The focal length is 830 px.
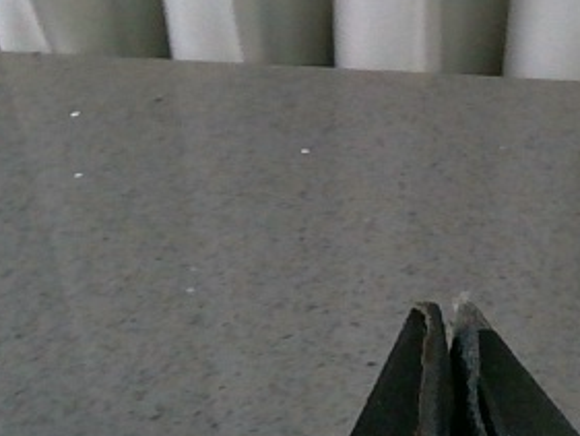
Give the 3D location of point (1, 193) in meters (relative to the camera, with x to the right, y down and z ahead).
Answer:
(-0.172, -0.016, 0.510)

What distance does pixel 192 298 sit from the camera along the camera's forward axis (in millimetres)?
428

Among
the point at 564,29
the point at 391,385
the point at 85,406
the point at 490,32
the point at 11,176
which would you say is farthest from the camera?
the point at 490,32

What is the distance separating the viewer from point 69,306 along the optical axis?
429 mm

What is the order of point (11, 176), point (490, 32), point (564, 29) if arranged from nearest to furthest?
point (11, 176) → point (564, 29) → point (490, 32)

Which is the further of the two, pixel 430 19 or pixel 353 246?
pixel 430 19

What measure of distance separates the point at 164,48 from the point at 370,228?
11.47 inches

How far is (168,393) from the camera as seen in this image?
38.0 cm

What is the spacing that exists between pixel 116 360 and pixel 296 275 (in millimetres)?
100

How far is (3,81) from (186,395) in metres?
0.348

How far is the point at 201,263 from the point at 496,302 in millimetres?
157

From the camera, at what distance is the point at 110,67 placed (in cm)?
63.8

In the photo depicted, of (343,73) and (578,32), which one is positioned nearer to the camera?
(578,32)

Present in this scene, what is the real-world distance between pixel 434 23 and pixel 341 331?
0.284 metres

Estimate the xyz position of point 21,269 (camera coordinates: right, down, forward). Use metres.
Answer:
(-0.141, 0.027, 0.453)

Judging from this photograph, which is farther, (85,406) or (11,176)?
(11,176)

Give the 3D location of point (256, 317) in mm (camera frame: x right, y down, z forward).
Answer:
(-15, 48, 415)

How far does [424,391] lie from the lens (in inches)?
3.19

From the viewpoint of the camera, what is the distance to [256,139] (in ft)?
1.798

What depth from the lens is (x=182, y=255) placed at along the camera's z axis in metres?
0.456

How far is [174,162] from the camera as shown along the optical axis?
1.735 feet

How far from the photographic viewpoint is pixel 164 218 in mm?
484
